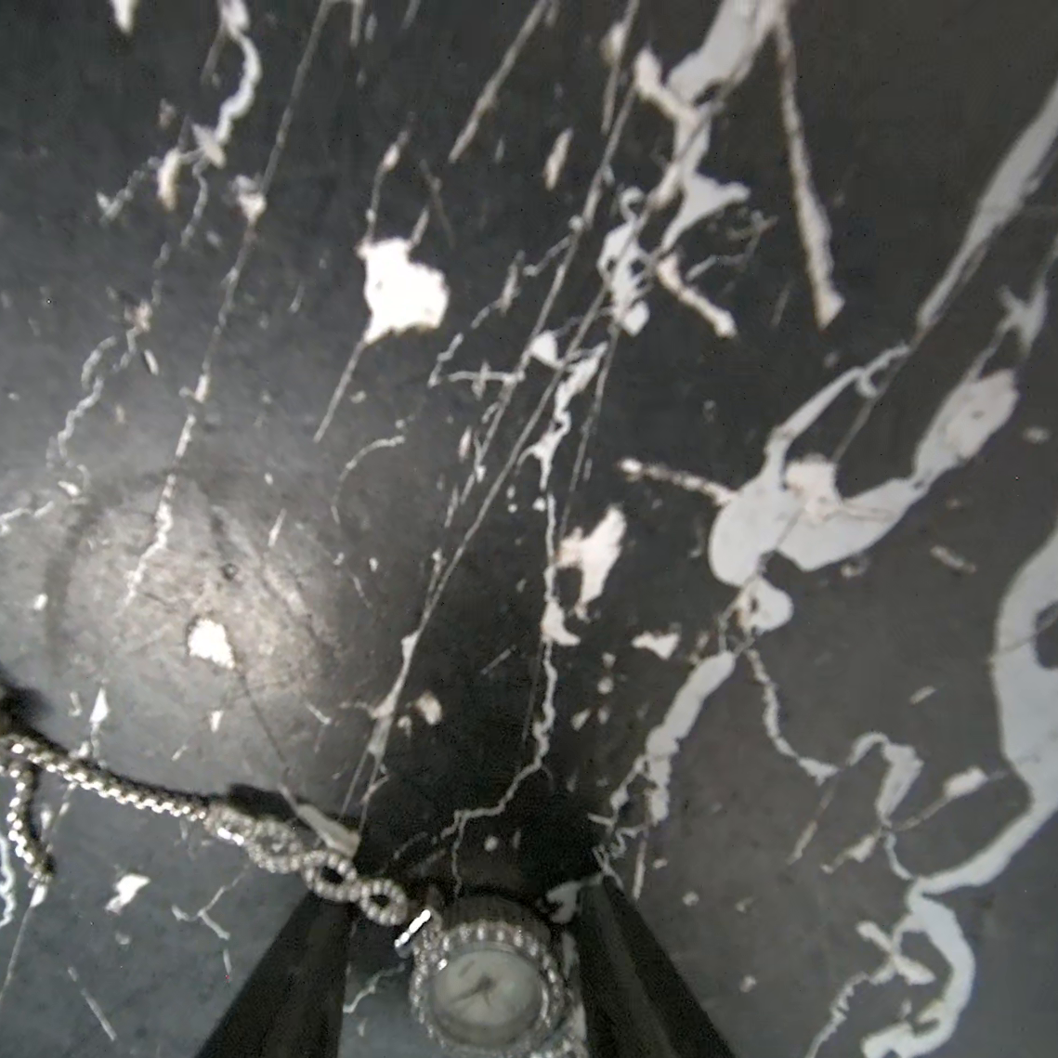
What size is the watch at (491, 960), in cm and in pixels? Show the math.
True size: about 2.4 cm
Endpoints: (481, 1053), (498, 897)
Apparent size = sqrt((498 - 481)^2 + (1053 - 897)^2) = 157 px
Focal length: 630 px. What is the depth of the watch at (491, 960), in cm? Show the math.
Distance = focal length * true size / apparent size = 630 * 2.4 / 157 = 9.6 cm
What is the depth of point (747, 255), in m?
0.074
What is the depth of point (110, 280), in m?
0.076
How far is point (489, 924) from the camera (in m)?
0.091
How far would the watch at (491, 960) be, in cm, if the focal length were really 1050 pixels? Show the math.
Distance = focal length * true size / apparent size = 1050 * 2.4 / 157 = 16.1 cm
